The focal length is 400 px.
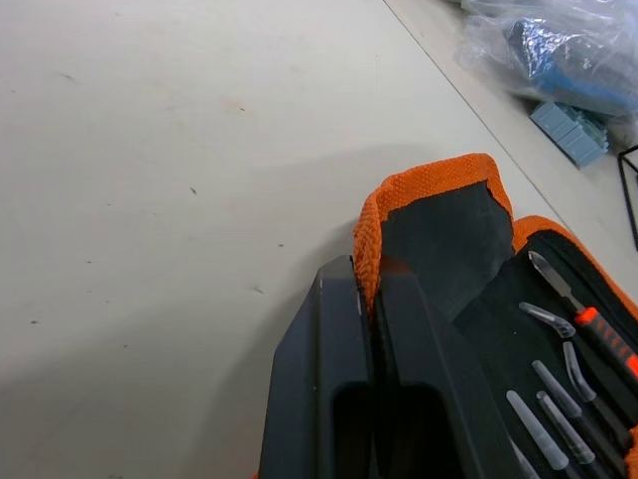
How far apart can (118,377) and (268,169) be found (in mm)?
79

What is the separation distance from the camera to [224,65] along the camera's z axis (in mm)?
151

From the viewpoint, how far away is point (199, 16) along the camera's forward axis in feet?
0.52

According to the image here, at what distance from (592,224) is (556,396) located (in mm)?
174

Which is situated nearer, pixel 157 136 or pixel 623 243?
pixel 157 136

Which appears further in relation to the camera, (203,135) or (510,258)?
(510,258)

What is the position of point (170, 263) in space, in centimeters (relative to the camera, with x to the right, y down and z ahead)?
(-3.8, 0.6, 10.2)

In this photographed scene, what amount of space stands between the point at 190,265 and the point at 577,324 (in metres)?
0.17

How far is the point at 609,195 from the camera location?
0.33 metres

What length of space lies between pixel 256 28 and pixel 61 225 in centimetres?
12.7

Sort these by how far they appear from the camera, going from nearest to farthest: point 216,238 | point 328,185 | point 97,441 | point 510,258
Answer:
1. point 97,441
2. point 216,238
3. point 328,185
4. point 510,258

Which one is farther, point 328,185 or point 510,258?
point 510,258

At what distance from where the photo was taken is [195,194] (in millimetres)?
117

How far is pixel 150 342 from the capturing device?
9.0 cm

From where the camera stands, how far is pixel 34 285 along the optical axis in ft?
0.28

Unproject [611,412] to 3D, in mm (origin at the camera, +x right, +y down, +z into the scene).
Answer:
(116, 69, 157)

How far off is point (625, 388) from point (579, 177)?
7.86 inches

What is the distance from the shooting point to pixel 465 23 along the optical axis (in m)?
0.36

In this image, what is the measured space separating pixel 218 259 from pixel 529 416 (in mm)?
114

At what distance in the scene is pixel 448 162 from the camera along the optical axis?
142 mm

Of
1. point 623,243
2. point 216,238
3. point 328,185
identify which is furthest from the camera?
point 623,243

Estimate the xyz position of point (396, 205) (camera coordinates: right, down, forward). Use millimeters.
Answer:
(25, -11, 127)

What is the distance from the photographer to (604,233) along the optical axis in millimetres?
276
